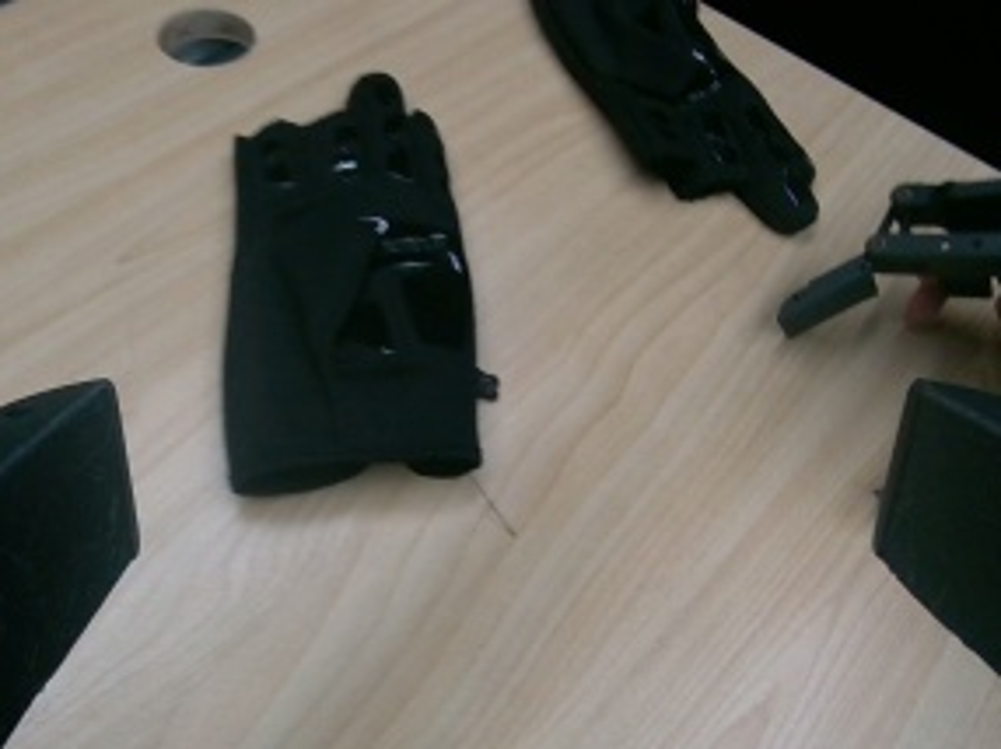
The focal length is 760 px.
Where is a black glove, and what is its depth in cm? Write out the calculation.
Position in the image: (355, 379)
Edge pixels: (234, 294), (467, 269)
Size in the image = sqrt((467 - 234)^2 + (294 - 269)^2) = 234 px
Actual size: about 9.5 cm
Depth = focal length * actual size / size in the image = 760 * 9.5 / 234 = 30.9 cm
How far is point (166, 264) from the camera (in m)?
0.321
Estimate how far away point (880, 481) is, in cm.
30.3
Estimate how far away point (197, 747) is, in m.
0.228
